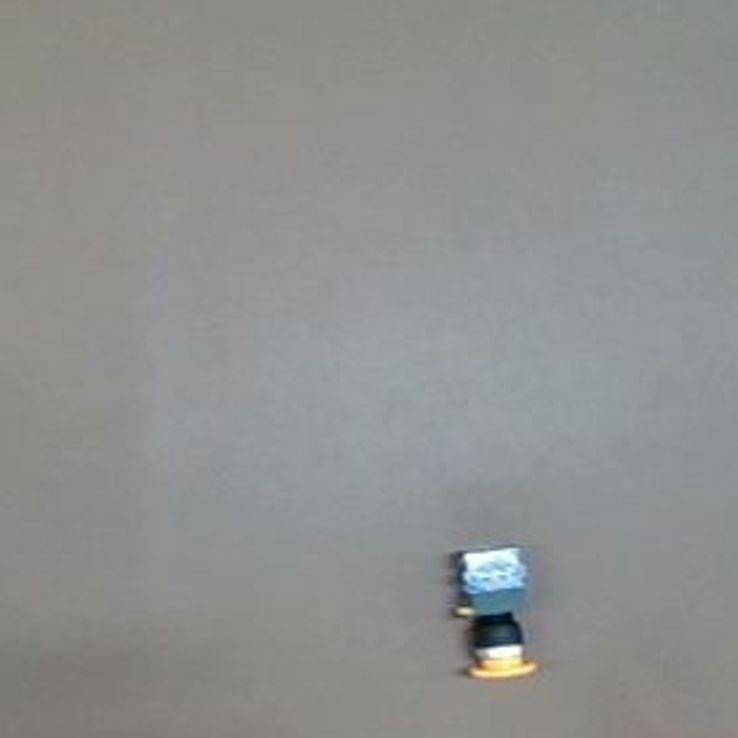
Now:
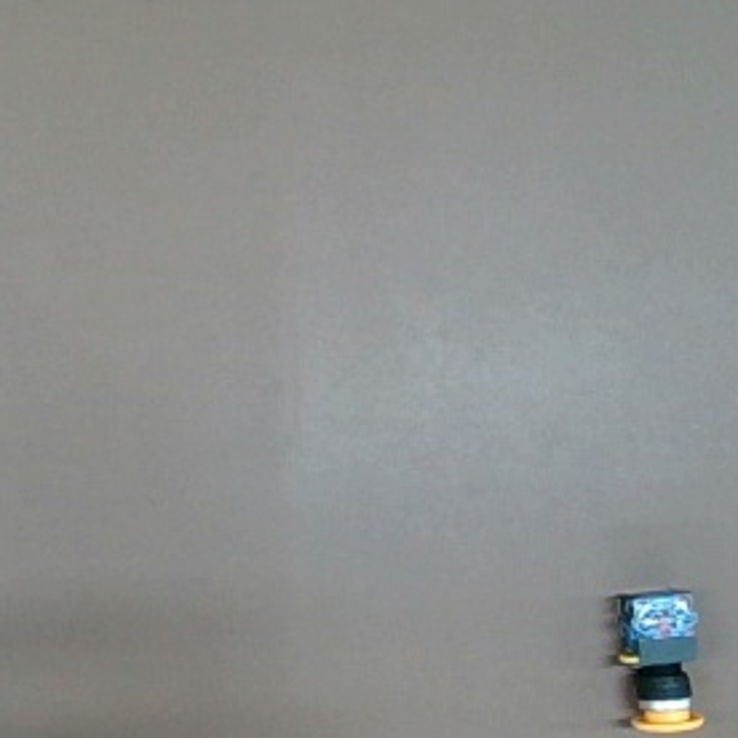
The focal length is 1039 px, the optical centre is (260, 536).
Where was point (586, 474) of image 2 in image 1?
[423, 440]
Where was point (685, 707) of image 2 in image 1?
[518, 653]
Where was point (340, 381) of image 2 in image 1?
[191, 358]
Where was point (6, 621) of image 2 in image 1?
out of view
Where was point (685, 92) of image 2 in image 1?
[503, 83]
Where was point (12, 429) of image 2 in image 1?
out of view
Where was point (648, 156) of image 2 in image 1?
[471, 143]
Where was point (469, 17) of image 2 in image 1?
[300, 18]
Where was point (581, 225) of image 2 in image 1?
[411, 209]
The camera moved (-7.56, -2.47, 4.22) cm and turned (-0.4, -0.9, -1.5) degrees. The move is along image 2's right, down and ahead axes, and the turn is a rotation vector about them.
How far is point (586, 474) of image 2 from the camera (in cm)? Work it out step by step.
Same point in image 1: (423, 440)
Lens distortion: small
Corrected for the turn = (423, 440) rotated by (0.4, 0.9, 1.5) degrees = (442, 437)
Shift in x = 442 - 586 = -144 px
Pixels from centre = 442 - 260 = 182 px
Depth = (focal length * move right - pixels from centre * move ahead) / shift = (1039 * (-7.56) - 182 * 4.22) / (-144) = (-7854.84 - 768.04) / (-144) = -8622.88 / (-144) = 59.9 cm
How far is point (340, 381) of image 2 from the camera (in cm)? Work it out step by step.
Same point in image 1: (191, 358)
Lens distortion: small
Corrected for the turn = (191, 358) rotated by (0.4, 0.9, 1.5) degrees = (212, 349)
Shift in x = 212 - 340 = -128 px
Pixels from centre = 212 - 260 = -48 px
Depth = (focal length * move right - pixels from centre * move ahead) / shift = (1039 * (-7.56) - (-48) * 4.22) / (-128) = (-7854.84 - (-202.56)) / (-128) = -7652.28 / (-128) = 59.8 cm
